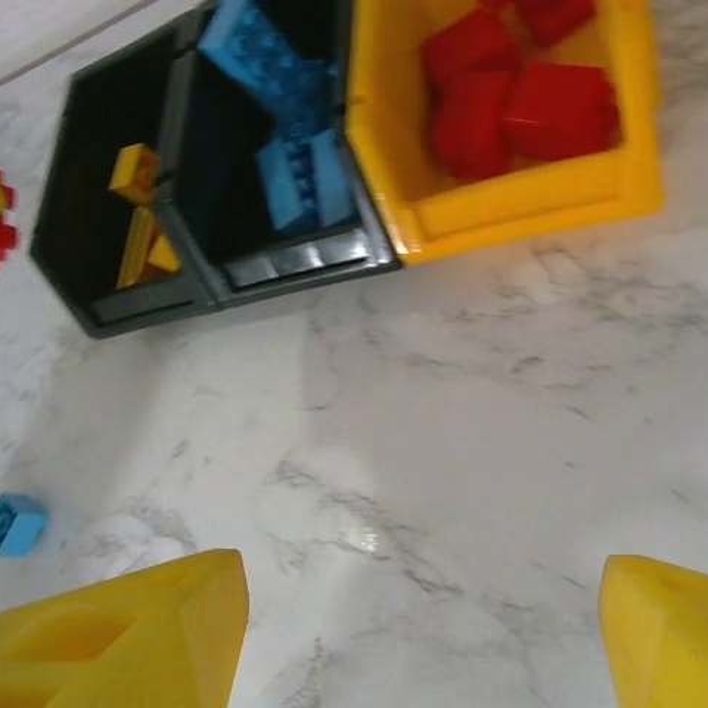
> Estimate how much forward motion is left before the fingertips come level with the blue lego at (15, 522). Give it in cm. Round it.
23
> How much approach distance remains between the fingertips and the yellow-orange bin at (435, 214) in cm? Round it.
20
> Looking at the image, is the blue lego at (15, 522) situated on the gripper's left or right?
left
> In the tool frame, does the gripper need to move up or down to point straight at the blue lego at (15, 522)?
down
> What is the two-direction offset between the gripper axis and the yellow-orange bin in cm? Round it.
right 0 / up 2
